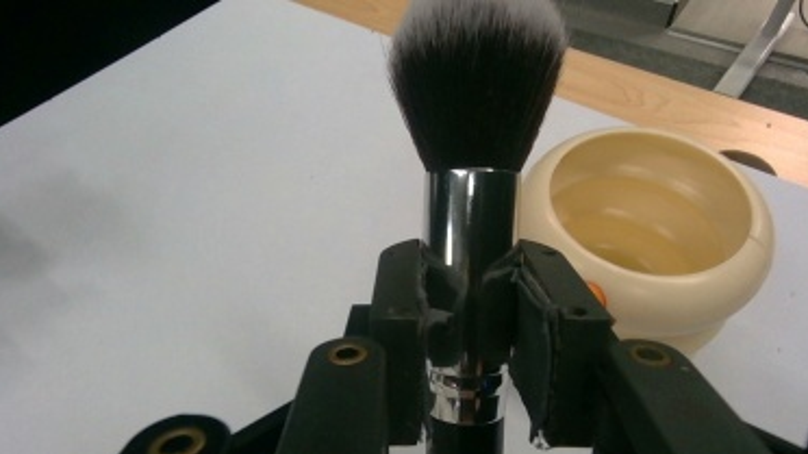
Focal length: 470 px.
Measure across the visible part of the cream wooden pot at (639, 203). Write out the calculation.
True size ≈ 9.5 cm
Edge pixels: (568, 142), (736, 309)
Apparent size = √((736 − 568)² + (309 − 142)²) = 237 px
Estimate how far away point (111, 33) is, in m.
0.779
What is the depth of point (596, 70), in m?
0.426
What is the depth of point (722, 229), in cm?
20.5
